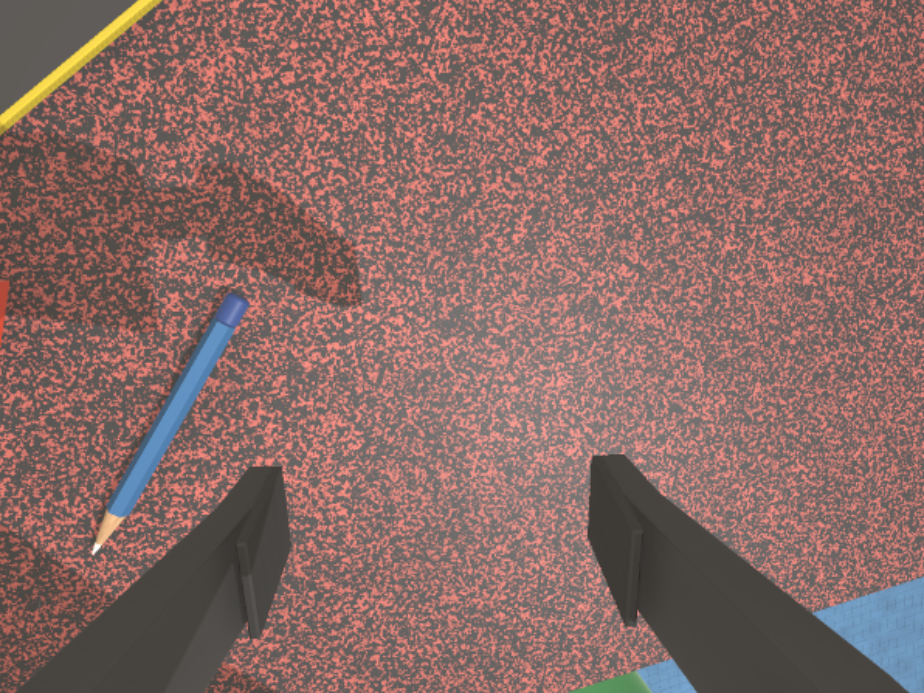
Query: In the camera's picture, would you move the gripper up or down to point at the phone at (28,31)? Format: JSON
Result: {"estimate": "up"}
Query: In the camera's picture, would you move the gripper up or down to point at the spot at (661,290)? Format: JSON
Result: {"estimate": "up"}
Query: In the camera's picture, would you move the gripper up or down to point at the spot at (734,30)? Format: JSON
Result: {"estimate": "up"}
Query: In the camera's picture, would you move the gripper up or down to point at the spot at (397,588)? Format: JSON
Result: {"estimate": "down"}
